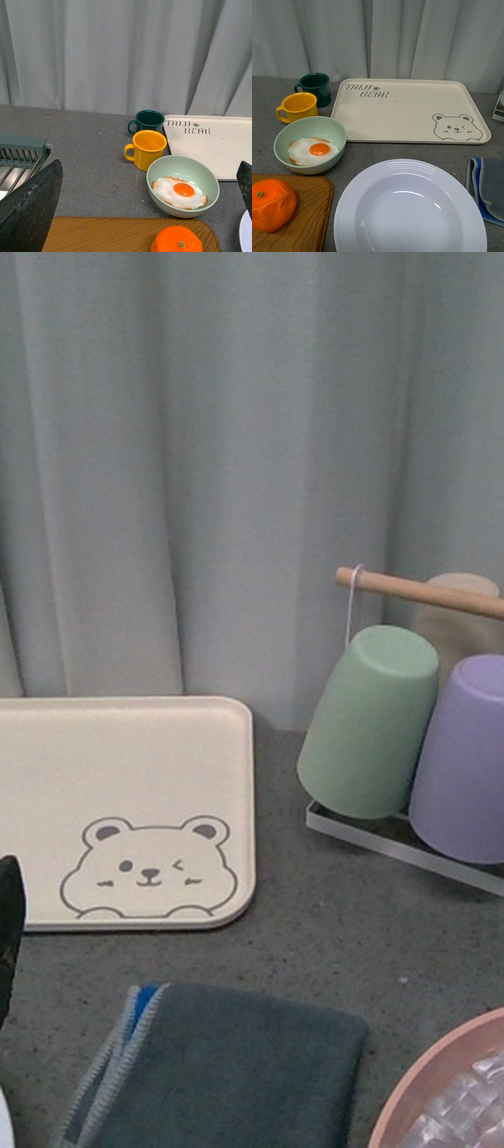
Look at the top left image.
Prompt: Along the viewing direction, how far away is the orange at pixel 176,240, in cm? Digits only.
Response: 27.7

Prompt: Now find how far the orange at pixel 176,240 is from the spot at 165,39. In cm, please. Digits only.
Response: 48.1

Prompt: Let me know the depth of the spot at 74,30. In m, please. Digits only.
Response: 0.565

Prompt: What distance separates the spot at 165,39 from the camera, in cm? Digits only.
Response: 56.0

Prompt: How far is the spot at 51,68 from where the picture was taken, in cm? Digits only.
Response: 64.1

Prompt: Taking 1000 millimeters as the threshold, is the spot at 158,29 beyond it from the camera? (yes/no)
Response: No

